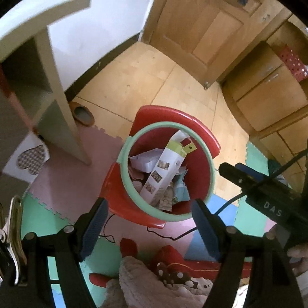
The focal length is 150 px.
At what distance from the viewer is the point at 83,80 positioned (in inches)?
32.18

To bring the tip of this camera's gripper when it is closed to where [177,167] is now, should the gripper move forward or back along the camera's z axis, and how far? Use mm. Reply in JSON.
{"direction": "forward", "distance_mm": 243}

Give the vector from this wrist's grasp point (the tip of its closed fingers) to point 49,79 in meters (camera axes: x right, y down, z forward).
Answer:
(-0.164, -0.167, 0.041)

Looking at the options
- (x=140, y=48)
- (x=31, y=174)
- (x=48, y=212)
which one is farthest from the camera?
(x=140, y=48)

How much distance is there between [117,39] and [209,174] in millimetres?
1152

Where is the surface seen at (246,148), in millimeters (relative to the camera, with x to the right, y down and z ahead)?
(867, -59, 1171)

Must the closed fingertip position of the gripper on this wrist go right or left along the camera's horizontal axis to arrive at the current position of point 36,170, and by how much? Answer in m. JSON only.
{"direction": "left", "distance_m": 0.172}

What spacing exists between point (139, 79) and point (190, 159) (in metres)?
0.85

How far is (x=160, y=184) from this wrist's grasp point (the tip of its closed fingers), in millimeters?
226

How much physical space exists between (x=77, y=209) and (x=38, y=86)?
663mm

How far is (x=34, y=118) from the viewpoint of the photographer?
0.582 feet

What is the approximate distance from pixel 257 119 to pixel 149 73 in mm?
1025

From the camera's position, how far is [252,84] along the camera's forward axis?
0.90 metres

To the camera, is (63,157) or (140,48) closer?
(63,157)

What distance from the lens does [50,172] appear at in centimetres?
66.0

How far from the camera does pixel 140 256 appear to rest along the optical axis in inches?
26.63

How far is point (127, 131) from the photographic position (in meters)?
0.87

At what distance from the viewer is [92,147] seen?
2.545ft

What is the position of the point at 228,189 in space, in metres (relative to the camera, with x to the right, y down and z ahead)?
(0.569, 0.265, 0.981)

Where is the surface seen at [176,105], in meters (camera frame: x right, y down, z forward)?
(0.167, -0.366, 1.043)

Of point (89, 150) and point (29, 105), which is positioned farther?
point (89, 150)

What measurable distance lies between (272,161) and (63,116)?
5.819ft

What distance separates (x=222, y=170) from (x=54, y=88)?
0.980ft

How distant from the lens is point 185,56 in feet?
3.61

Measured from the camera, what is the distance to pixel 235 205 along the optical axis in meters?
0.96

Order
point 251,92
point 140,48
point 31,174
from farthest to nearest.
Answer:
point 140,48
point 251,92
point 31,174

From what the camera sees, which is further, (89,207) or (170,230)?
(170,230)
